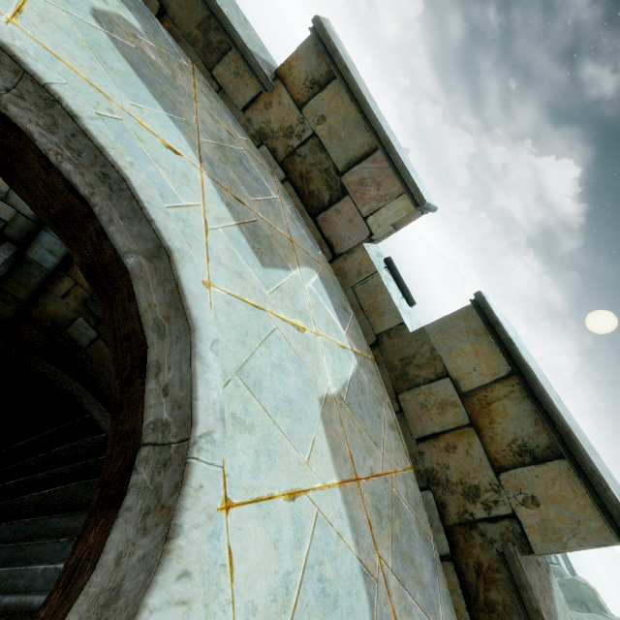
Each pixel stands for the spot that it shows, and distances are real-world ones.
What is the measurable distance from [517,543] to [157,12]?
6226 millimetres

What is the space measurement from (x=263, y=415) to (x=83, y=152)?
1791mm

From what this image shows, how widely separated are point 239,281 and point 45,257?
16.7 ft

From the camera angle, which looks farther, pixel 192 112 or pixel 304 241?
pixel 304 241

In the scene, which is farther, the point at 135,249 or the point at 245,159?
the point at 245,159

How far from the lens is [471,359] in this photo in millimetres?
3273

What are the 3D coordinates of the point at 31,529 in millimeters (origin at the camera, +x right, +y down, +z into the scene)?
(-3783, 2981, 4211)

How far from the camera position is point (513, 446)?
9.17ft

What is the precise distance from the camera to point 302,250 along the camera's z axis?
3695 millimetres

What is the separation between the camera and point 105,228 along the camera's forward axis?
1747 mm

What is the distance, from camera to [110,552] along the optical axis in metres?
1.06

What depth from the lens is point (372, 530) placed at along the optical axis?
6.97ft

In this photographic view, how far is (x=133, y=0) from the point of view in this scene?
10.4 feet

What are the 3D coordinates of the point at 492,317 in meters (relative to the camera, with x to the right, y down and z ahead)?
(1.89, 0.08, 3.21)

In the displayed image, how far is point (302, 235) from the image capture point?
3955mm

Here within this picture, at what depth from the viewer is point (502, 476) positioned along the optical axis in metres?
2.74

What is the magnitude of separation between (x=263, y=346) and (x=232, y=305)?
1.12 ft

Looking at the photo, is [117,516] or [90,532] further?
[90,532]

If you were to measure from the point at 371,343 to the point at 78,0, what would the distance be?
4.08m

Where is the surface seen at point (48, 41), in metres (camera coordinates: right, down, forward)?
(-1.56, -1.61, 1.85)

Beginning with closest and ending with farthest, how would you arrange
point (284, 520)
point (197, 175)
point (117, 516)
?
point (117, 516) < point (284, 520) < point (197, 175)

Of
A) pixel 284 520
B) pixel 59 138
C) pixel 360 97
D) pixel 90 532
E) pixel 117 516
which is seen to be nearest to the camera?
pixel 117 516

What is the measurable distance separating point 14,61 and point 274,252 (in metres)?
1.98
